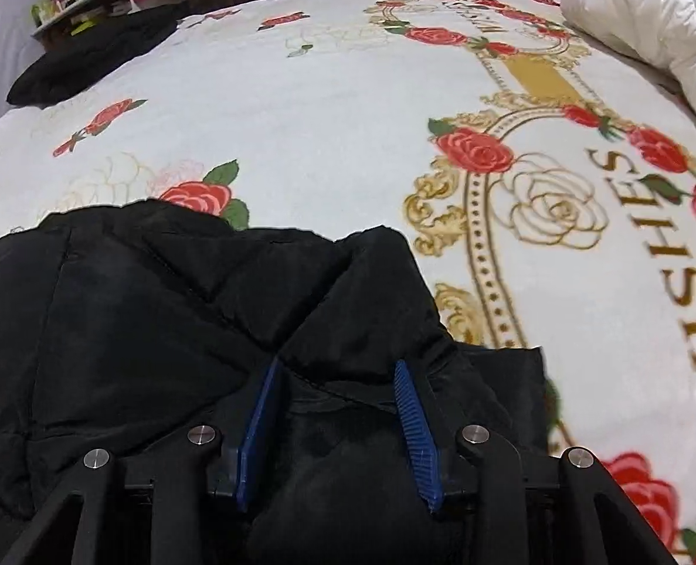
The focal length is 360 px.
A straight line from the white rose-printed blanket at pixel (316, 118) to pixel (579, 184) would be 0.242 m long.
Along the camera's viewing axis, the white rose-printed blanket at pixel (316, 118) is 0.317 m out.
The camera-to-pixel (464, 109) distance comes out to 0.307 m.
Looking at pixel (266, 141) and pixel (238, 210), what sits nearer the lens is pixel (238, 210).
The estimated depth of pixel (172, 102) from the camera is 0.402 m.
